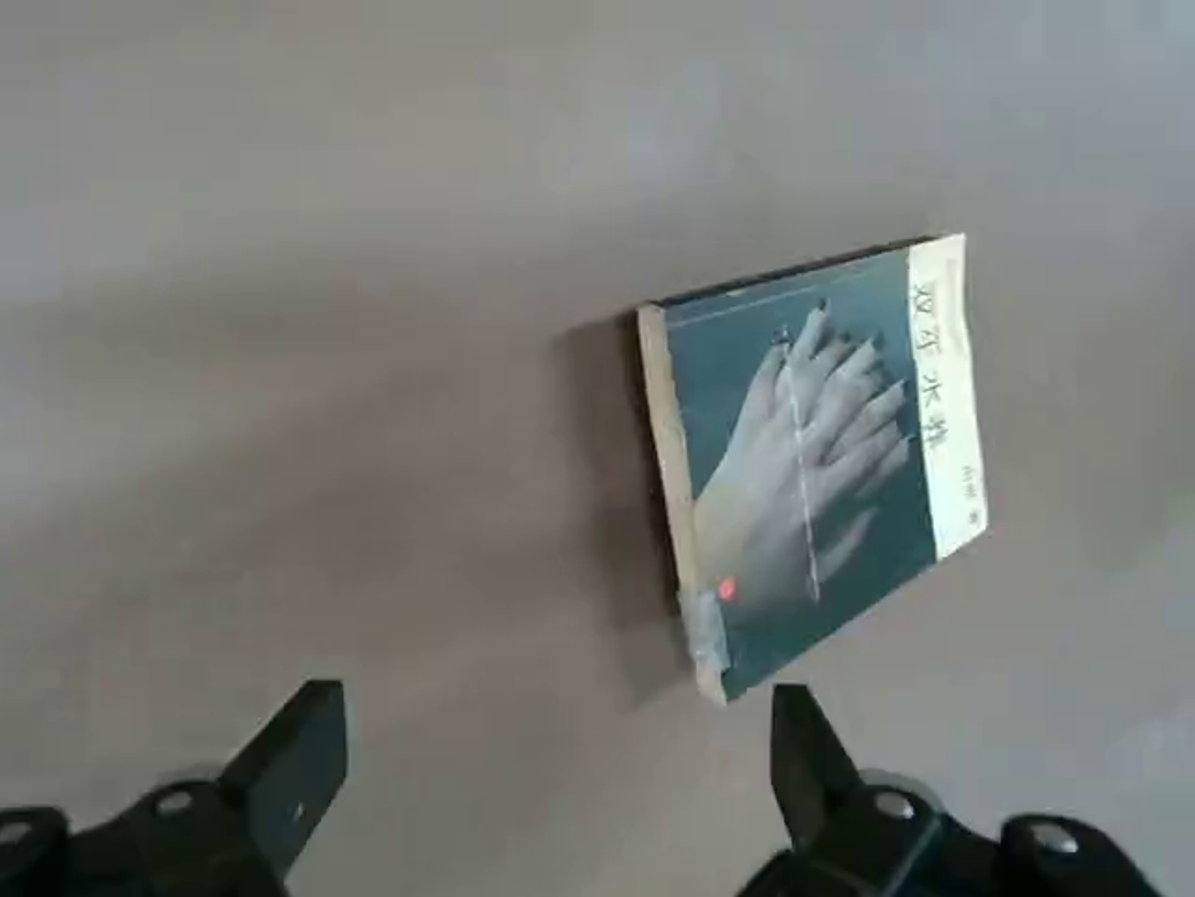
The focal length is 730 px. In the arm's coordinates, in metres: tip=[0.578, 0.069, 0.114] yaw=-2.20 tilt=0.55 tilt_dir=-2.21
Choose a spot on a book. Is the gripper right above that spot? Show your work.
Book: pixel (811, 391)
Going straight down, the gripper lands at: (412, 566)
Gap right in the image ≈ 0.169 m
Gap up in the image ≈ 0.059 m
Image right, in the arm's axes = (cos(yaw), sin(yaw)) = (cos(-2.20), sin(-2.20)) = (-0.589, -0.808)
Image up, in the arm's axes = (-sin(yaw), cos(yaw)) = (0.808, -0.589)
Move = gap right * image right + gap up * image up = 0.169 * (-0.589, -0.808) + 0.059 * (0.808, -0.589) = (-0.052, -0.171) m
Target = tip + move = (0.578, 0.069) + (-0.052, -0.171) = (0.526, -0.102) m
Distance to move = sqrt((-0.052)^2 + (-0.171)^2) = 0.179 m
Lined up (within 0.02 m)? 0.179 >= 0.02, so no
